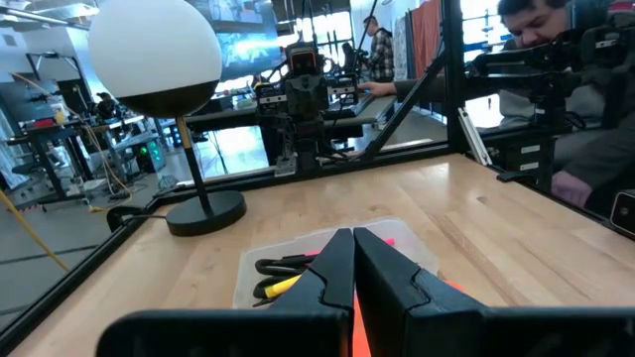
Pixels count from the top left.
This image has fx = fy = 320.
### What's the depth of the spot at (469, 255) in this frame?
roughly 14.9 in

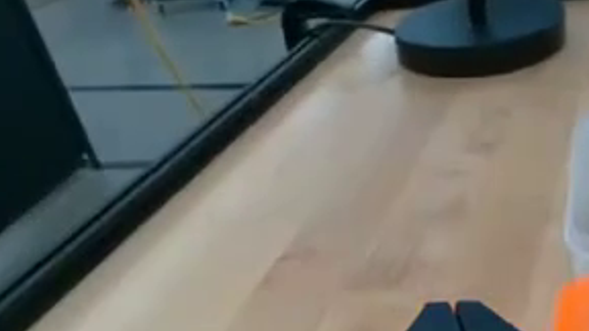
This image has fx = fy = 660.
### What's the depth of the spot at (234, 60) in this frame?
roughly 139.2 in

